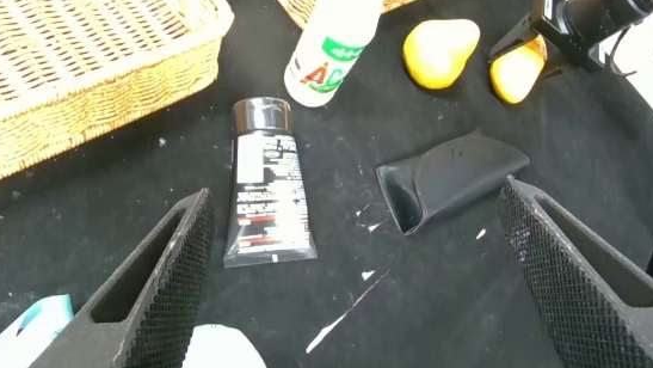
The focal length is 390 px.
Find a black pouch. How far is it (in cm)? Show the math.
Pixel: (437, 181)
Opposite edges: (439, 145), (468, 203)
Span in the image = √((468 - 439)² + (203 - 145)²) = 65 px
Actual span ≈ 6.5 cm
Distance from the camera = focal length × actual span / span in the image = 390 × 6.5 / 65 = 39.0 cm
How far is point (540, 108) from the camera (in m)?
0.520
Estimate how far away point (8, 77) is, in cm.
28.0
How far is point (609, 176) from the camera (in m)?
0.526
